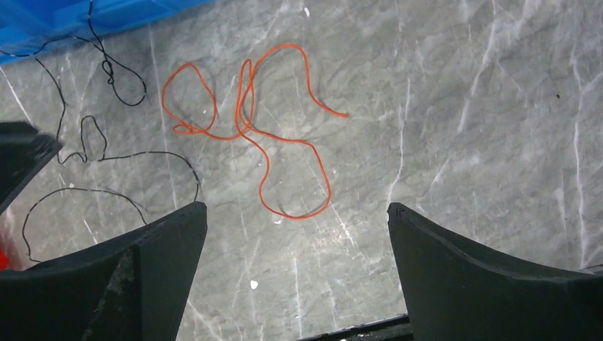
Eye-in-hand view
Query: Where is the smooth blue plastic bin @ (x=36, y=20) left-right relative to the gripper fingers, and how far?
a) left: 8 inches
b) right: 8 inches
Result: a
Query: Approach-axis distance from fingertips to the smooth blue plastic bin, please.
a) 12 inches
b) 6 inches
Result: b
